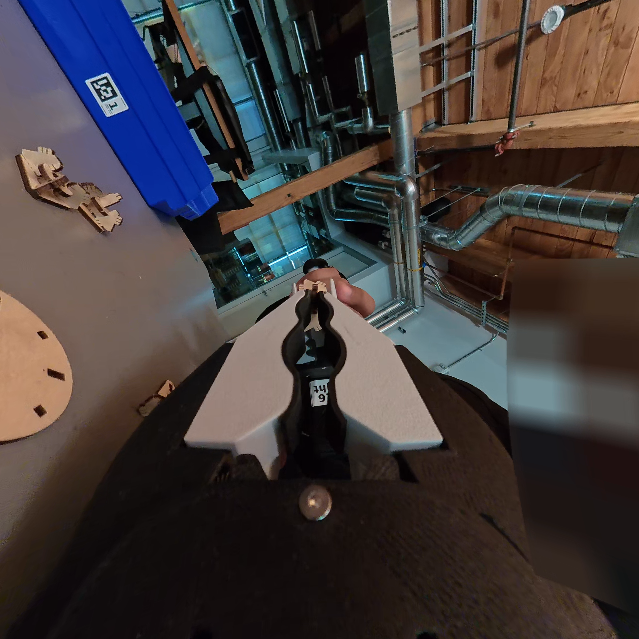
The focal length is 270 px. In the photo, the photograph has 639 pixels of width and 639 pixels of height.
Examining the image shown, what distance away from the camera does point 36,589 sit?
6.2cm

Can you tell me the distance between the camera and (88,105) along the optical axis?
342 mm

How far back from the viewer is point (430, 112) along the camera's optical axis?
2966 mm

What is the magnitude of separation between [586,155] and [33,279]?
3.119m

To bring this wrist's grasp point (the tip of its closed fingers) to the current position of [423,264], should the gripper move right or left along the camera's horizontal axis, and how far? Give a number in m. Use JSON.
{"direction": "right", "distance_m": 1.201}

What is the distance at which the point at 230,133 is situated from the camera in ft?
4.732

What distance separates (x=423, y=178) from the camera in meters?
3.354

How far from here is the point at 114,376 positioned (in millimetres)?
126

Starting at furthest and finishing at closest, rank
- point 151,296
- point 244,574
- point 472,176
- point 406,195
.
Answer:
point 472,176
point 406,195
point 151,296
point 244,574

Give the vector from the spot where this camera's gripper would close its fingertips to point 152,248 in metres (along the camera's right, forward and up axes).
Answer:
(-0.188, 0.150, 0.066)

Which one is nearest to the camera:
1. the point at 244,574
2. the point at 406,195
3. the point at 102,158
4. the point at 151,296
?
the point at 244,574

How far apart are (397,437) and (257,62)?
6892 mm

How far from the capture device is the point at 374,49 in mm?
2247

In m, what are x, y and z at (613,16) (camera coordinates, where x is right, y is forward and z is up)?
(1.778, 1.623, 1.832)

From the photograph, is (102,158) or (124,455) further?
(102,158)

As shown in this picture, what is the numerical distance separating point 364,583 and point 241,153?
1785mm

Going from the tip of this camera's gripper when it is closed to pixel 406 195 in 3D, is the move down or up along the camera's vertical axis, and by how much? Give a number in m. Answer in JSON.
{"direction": "up", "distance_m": 1.184}

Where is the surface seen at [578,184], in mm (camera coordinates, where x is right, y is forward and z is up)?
(2082, 2155, 1087)

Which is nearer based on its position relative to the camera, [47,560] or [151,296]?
[47,560]

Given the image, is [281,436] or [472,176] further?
[472,176]

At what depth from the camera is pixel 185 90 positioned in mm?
1252

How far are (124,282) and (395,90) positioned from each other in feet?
9.624

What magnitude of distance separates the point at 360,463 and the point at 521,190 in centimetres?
247.6

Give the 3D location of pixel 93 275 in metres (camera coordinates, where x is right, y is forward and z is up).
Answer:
(-0.130, 0.154, 0.025)

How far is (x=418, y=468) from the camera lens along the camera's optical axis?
6.0 cm

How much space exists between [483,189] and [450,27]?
4.730ft

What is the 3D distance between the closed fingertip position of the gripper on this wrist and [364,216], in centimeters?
396.6
